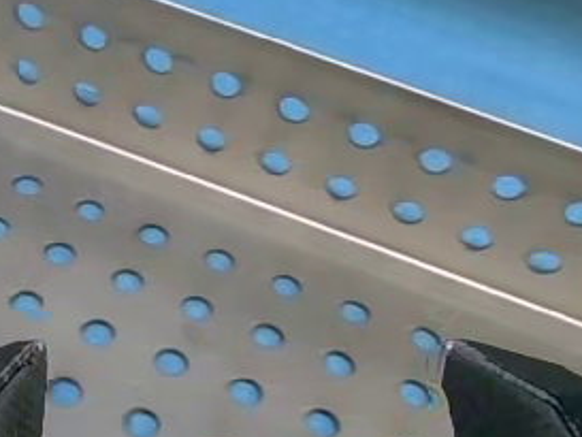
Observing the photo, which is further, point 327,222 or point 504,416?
point 327,222

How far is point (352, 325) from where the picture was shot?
0.180 m

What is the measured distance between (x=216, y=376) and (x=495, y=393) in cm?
7.7

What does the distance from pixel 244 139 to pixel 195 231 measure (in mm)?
23

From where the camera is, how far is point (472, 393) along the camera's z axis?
0.098 m

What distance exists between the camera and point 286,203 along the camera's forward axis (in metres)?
0.196

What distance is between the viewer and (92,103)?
0.620 feet

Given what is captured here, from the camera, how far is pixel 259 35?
177mm

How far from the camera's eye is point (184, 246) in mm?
181

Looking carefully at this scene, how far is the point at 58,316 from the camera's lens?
158mm

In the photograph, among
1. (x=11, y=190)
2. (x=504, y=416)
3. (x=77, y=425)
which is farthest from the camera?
(x=11, y=190)

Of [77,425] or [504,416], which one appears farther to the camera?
[77,425]

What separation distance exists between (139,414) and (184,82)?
0.074m

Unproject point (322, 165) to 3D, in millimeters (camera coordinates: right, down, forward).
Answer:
(6, -12, 188)

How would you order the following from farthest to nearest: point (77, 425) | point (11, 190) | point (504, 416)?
1. point (11, 190)
2. point (77, 425)
3. point (504, 416)

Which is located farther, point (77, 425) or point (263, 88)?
point (263, 88)

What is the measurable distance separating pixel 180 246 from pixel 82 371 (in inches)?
1.57

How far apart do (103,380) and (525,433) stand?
8.7 cm

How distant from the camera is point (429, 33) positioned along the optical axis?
25.7 cm

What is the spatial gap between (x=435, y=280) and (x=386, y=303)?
0.053 ft

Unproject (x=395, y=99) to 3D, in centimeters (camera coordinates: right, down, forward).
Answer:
(2.1, -2.5, 18.1)

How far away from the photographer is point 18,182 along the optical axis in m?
0.181

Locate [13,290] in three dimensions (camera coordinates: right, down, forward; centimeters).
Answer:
(-5.5, 1.4, 15.9)
